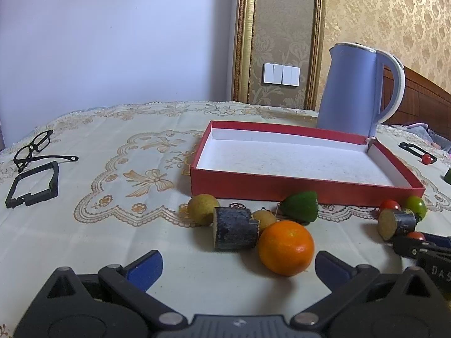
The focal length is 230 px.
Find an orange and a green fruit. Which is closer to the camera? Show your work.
Orange: pixel (286, 245), depth ≈ 16.0 cm
Green fruit: pixel (300, 206), depth ≈ 21.7 cm
Compare the depths: 16.0 < 21.7
Closer: orange
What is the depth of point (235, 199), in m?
0.252
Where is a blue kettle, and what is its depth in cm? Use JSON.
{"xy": [350, 105], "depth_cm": 43.7}
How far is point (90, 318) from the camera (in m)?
0.051
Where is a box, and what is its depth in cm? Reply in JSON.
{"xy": [241, 160], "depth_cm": 33.2}
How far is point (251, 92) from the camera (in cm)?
91.0
